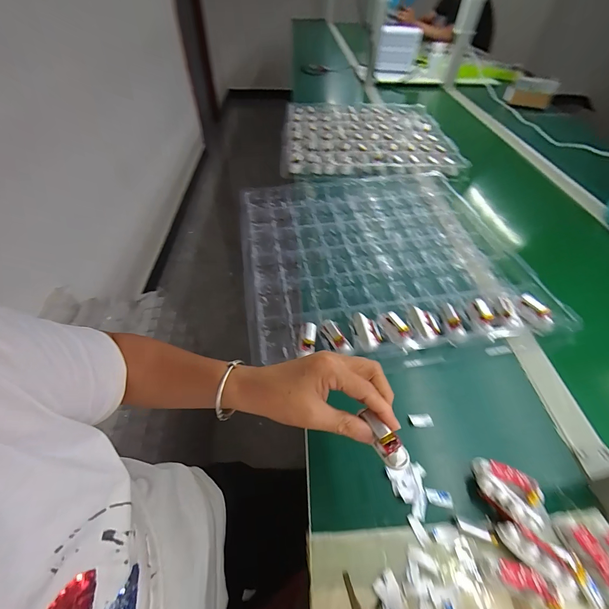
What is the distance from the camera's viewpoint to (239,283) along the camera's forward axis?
156.6cm

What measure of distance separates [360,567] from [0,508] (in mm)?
279

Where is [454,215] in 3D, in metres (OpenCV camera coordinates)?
(0.302, -0.179, 0.613)

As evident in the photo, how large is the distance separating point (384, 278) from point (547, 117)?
46.22 inches

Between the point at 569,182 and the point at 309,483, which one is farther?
the point at 569,182

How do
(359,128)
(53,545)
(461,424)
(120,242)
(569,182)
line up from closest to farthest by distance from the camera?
1. (53,545)
2. (461,424)
3. (569,182)
4. (359,128)
5. (120,242)

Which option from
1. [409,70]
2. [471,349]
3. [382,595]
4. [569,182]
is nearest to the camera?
[382,595]

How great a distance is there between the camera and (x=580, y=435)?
35.0 cm

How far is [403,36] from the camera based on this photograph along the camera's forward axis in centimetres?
123.5

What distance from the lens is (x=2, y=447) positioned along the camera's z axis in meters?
0.17

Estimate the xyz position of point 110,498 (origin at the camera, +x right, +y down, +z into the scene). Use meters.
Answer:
(-0.154, 0.154, 0.228)

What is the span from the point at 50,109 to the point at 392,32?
130.4cm

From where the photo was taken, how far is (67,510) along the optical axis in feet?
0.64

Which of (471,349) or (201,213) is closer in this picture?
(471,349)

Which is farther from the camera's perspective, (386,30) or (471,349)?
(386,30)

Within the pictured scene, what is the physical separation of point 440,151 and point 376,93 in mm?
748

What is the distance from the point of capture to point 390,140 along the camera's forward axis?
2.768 feet

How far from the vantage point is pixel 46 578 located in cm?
17.4

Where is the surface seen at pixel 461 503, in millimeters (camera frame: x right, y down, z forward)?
(165, 211, 311)

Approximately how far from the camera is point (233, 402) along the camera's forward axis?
0.28 meters

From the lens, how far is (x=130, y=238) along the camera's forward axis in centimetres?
125.1

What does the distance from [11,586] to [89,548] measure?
5.4cm

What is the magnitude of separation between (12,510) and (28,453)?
0.101 feet
